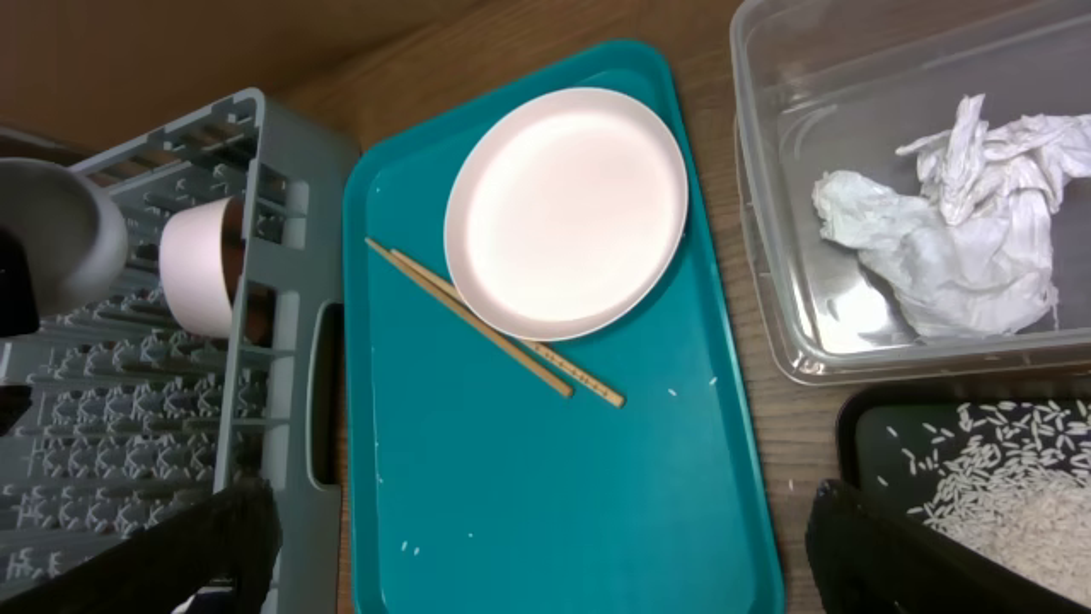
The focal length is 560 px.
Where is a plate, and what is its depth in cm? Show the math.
Position in the image: (566, 212)
Opposite edges: (472, 307), (660, 119)
Apparent span = √((660 - 472)² + (307 - 119)²) = 266 px
Physical span ≈ 18.6 cm
Depth = focal length · physical span / apparent span = 560 · 18.6 / 266 = 39.2 cm
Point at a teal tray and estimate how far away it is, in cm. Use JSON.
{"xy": [513, 514], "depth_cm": 38.0}
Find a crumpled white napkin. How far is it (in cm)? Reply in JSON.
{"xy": [955, 224], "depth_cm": 26.8}
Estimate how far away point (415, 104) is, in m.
0.51
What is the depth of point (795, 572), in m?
0.30
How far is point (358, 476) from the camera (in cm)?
43.5
